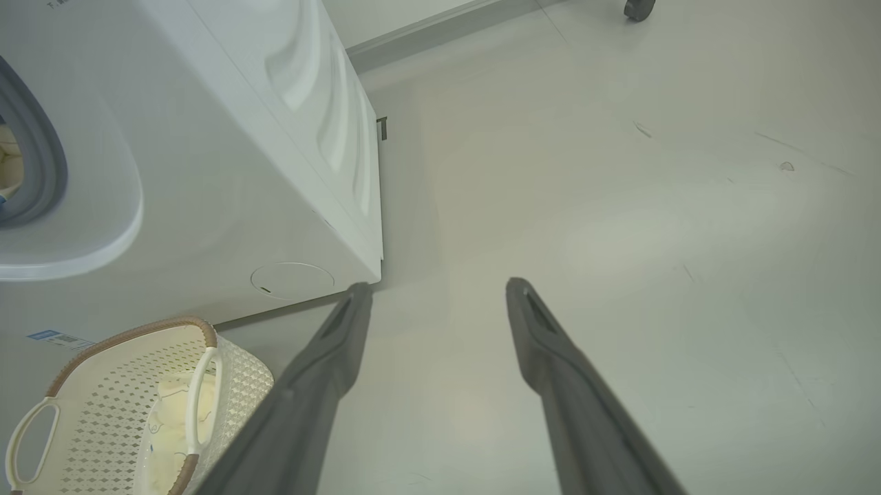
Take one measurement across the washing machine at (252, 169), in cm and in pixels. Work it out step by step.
True size ≈ 38.6 cm
Endpoints: (69, 169), (378, 169)
Apparent size = 378 - 69 = 309 px
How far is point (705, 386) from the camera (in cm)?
35.7
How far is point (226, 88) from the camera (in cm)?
25.9
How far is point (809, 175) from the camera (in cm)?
44.0
